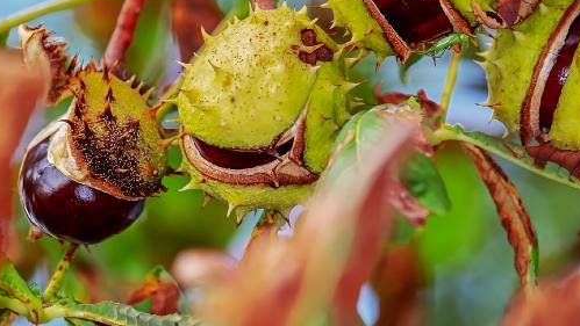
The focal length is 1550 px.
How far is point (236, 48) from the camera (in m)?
0.377
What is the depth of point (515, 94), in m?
0.385
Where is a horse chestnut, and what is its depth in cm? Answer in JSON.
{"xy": [90, 150], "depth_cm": 38.9}
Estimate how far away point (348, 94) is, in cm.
38.7
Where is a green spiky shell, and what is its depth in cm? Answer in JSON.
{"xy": [262, 100], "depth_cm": 37.2}
